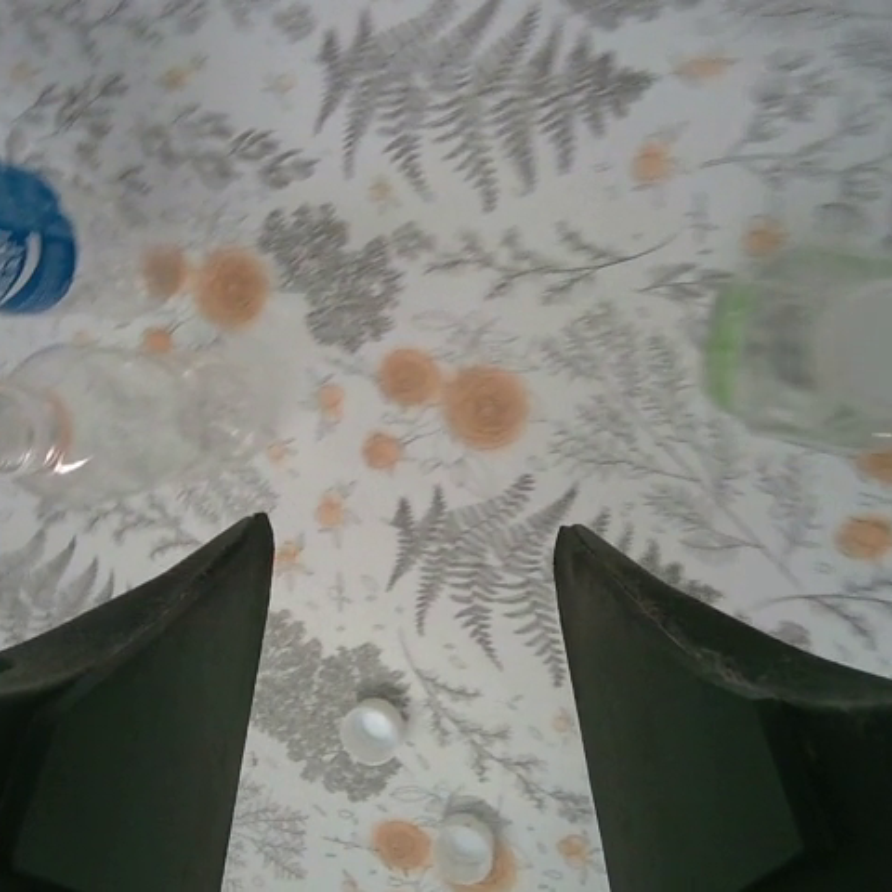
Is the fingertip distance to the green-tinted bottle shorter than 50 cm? Yes
